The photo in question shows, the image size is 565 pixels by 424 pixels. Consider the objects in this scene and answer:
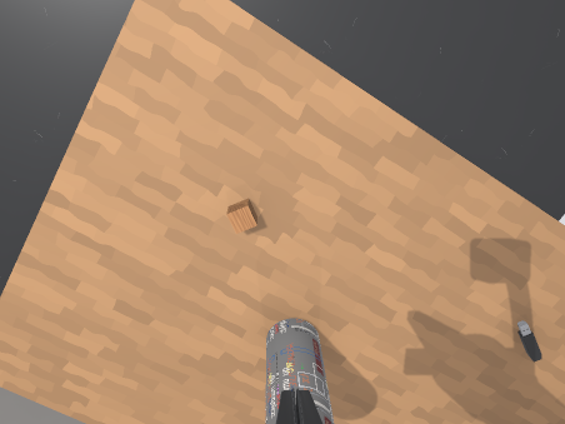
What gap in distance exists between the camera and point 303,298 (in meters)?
0.421

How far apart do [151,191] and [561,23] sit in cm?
35.5

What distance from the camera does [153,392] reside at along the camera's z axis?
0.457 metres

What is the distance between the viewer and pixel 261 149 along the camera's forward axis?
36.7 centimetres

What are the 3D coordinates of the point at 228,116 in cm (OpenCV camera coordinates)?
(-4.5, -7.9, 35.7)

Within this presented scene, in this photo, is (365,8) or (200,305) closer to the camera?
(365,8)

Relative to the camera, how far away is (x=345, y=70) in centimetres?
34.8

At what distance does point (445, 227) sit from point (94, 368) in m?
0.378

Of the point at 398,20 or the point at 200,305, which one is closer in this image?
the point at 398,20

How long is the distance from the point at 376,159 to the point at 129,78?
21.5 centimetres

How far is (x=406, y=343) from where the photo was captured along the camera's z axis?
17.44 inches

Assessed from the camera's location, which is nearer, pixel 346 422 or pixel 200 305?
pixel 200 305

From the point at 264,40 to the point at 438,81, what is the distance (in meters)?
0.143

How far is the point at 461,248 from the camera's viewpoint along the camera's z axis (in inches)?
16.00

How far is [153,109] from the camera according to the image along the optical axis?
35.2cm

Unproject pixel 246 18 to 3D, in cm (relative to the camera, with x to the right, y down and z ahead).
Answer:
(-2.7, -14.8, 33.1)

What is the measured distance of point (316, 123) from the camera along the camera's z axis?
36.1 cm
